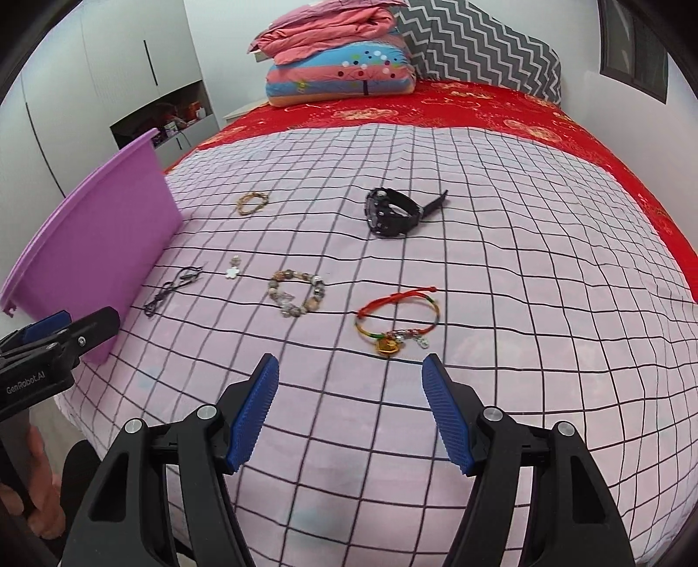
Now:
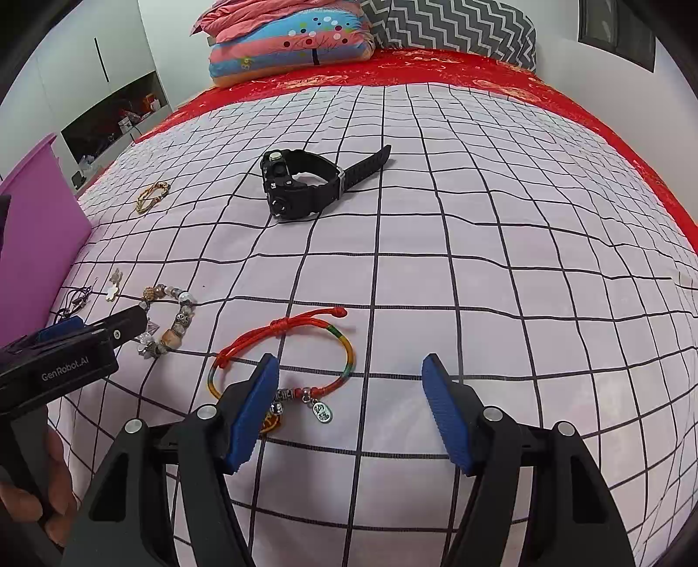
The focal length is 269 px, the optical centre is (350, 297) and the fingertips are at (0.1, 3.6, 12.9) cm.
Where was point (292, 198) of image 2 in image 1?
[392, 223]
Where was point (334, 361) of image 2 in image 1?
[428, 317]
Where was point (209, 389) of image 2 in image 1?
[358, 331]
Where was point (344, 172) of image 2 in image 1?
[422, 209]
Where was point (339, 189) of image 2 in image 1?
[418, 220]
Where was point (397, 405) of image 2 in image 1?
[463, 340]
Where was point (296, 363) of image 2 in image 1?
[406, 317]
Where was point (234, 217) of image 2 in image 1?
[343, 230]
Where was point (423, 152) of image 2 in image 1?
[469, 196]
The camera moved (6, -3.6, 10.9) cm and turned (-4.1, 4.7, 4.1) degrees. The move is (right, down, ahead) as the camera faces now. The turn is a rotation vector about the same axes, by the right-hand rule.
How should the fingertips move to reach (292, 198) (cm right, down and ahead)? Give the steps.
Match in image 1: (392, 223)
Lens distortion: too large to triangulate
Depth ≈ 18.3 cm
Right of the camera ≈ -4.2 cm
Down from the camera ≈ -7.2 cm
From the fingertips = (right, down, depth) - fingertips = (-4.2, -7.2, 18.3) - (0.1, 3.6, 12.9) = (-4.3, -10.8, 5.4) cm
Between the fingers? no
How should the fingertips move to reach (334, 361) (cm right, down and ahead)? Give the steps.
Match in image 1: (428, 317)
Lens distortion: small
With the camera's turn undone = (428, 317) rotated by (4.1, -4.7, -4.1) degrees = (405, 293)
Disparity in x = 405 - 334 = 71 px
Pixels from centre = 405 - 350 = 55 px
Depth = (focal length × move right - pixels from centre × move ahead) / disparity = (269 × 6 - 55 × 10.9) / 71 = (1614 - 599.5) / 71 = 1014.5 / 71 = 14.3 cm
Right of the camera = (x - centre x) × depth / focal length = (334 - 350) × 14.3 / 269 = -0.9 cm
Down from the camera = (y - centre y) × depth / focal length = (361 - 297) × 14.3 / 269 = 3.4 cm
From the fingertips = (right, down, depth) - fingertips = (-0.9, 3.4, 14.3) - (0.1, 3.6, 12.9) = (-1.0, -0.2, 1.4) cm
Between the fingers? maybe
